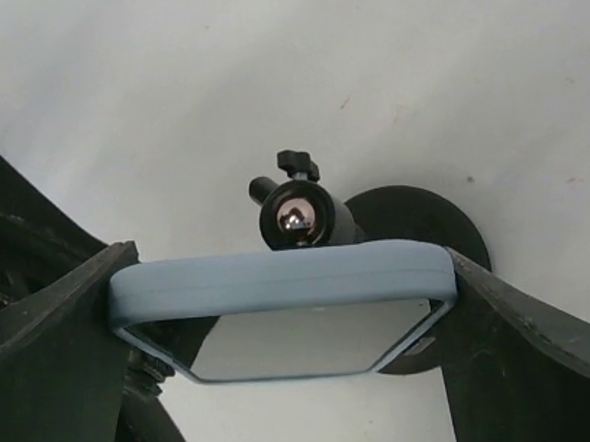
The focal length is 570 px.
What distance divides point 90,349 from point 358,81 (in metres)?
0.329

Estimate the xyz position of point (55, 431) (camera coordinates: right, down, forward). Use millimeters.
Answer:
(-39, 34, 92)

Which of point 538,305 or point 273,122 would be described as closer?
point 538,305

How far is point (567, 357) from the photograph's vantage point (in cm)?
7.8

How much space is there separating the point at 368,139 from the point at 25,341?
1.055 ft

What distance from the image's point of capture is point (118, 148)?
466mm

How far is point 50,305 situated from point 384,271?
2.46 inches

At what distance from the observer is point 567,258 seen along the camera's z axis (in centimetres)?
31.9

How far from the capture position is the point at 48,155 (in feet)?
1.623

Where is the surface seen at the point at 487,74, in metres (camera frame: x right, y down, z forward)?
(0.126, -0.096, 0.366)

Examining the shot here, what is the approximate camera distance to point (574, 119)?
0.338 meters

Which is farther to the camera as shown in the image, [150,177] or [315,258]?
[150,177]

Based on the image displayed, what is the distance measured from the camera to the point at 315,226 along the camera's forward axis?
7.20 inches

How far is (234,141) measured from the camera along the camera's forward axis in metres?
0.425

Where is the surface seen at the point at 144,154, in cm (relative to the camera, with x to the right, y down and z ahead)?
(-12.2, -5.4, 45.4)

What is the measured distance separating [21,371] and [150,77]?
429mm

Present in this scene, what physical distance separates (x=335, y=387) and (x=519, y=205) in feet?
0.508

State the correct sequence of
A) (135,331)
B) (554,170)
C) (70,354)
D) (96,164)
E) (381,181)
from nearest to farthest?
(70,354)
(135,331)
(554,170)
(381,181)
(96,164)

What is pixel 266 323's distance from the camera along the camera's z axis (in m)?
0.122

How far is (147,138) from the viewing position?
0.457 m

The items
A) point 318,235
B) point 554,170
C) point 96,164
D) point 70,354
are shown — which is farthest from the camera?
point 96,164

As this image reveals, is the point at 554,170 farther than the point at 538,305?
Yes

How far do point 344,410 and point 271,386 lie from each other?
0.159 ft
